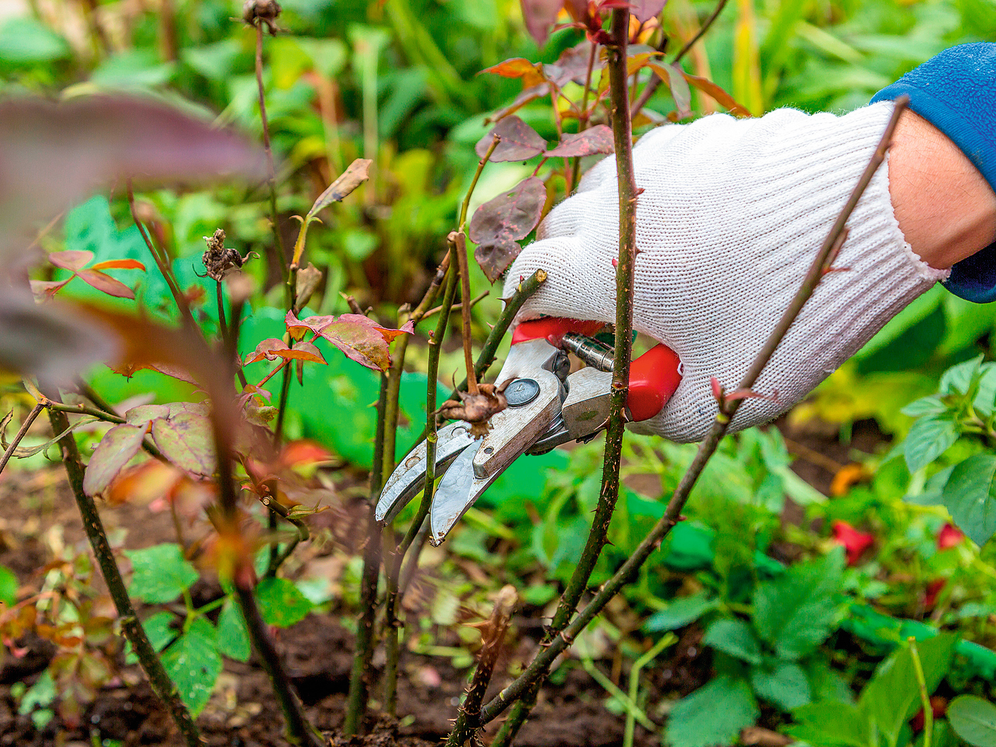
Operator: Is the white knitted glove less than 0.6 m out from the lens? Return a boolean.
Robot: True
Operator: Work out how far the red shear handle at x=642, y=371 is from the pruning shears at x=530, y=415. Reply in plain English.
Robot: Best guess: 0.059 m.
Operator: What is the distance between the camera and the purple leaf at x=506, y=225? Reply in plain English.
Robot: About 0.356 m from the camera.
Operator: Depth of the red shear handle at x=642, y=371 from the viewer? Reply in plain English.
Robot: Somewhere near 0.387 m.
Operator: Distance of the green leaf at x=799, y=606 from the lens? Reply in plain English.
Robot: Estimated at 0.515 m.
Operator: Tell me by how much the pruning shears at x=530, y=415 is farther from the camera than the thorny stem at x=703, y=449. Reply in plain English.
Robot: My estimate is 0.058 m.
